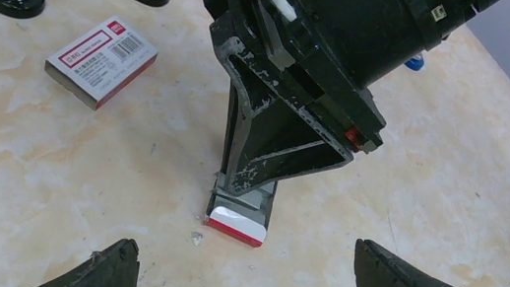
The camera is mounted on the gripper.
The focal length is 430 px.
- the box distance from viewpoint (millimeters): 269
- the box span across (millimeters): 43
